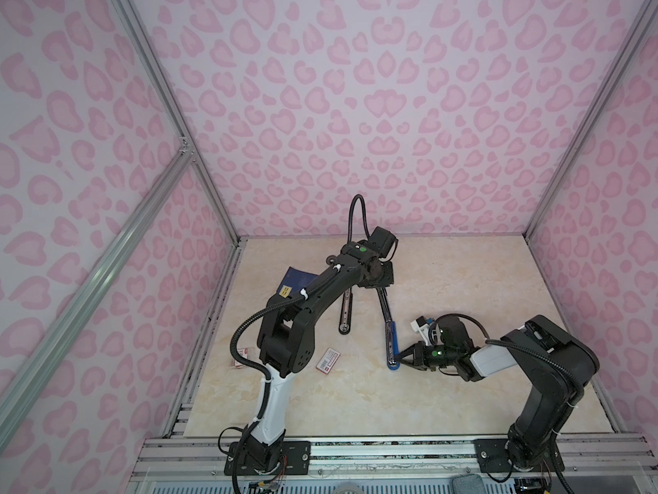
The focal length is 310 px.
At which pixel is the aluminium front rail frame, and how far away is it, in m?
(611, 461), 0.746 m
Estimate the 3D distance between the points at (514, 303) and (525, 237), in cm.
35.7
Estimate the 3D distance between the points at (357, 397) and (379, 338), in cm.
19.0
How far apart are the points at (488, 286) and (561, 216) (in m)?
0.354
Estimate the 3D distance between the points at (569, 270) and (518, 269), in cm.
15.7
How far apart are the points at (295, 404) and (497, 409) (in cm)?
54.6
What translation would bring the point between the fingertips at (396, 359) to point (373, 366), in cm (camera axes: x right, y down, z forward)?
-6.8, 1.9, -0.6
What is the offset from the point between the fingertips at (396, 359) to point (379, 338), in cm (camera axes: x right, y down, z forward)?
-4.8, -4.6, 6.0
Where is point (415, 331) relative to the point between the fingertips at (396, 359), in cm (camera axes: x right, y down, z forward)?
5.4, -8.5, -1.3
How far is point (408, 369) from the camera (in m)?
0.890
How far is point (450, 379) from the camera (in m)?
0.873
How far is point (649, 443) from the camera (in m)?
0.768
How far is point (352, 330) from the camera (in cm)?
97.1
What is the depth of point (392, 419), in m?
0.811
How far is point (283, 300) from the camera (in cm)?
55.0
